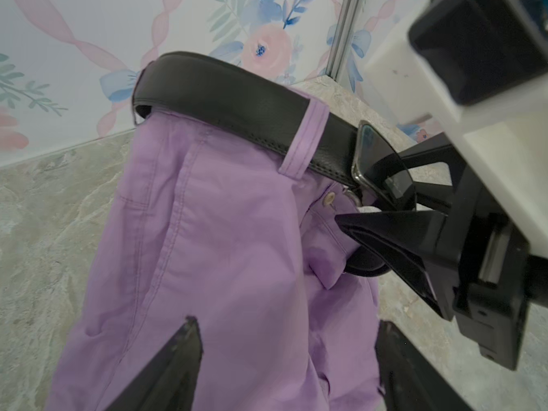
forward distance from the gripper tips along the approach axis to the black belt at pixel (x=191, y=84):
9.0 cm.
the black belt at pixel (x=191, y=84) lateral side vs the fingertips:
Left.
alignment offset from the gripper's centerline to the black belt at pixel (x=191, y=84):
5.3 cm to the left, then 6.4 cm up.
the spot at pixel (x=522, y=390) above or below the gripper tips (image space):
Below.
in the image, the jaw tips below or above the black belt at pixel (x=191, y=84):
Below.
